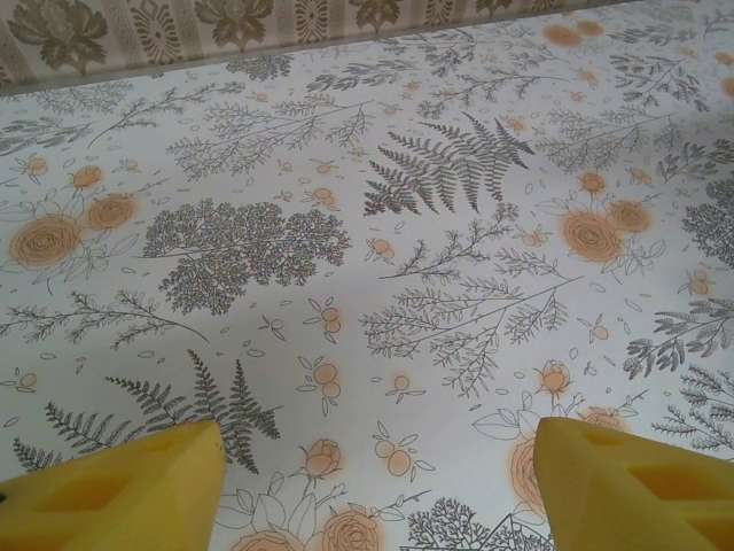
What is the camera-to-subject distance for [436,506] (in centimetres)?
21.9

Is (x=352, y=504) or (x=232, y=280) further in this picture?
(x=232, y=280)

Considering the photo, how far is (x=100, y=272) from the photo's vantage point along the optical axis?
0.272m

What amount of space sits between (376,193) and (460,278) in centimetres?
8.8

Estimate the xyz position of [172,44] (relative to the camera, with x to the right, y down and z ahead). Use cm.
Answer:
(-18.1, -21.2, 40.5)

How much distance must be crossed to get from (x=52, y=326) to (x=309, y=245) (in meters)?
0.155

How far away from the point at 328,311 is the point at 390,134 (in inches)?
6.58

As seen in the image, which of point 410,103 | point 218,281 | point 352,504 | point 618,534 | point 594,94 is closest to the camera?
point 618,534

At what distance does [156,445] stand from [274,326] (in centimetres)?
18.4

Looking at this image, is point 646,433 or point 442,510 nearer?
point 442,510

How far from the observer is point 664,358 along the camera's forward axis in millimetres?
273

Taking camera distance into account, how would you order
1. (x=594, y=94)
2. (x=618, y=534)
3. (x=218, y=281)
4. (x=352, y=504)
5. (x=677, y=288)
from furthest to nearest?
(x=594, y=94), (x=677, y=288), (x=218, y=281), (x=352, y=504), (x=618, y=534)

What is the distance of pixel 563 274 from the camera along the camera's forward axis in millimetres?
301

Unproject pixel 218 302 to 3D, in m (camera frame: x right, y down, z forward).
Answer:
(-0.092, 0.016, 0.269)

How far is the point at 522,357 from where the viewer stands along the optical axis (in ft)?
0.874

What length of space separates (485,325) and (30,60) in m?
0.427

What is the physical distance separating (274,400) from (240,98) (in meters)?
0.256

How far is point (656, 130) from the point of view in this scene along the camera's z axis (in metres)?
0.394

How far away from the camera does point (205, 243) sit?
0.952ft

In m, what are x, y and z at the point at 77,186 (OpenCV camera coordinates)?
(-0.203, -0.062, 0.306)

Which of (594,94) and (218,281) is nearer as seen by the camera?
(218,281)

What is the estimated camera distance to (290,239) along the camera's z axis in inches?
11.72

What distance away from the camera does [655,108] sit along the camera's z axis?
411mm
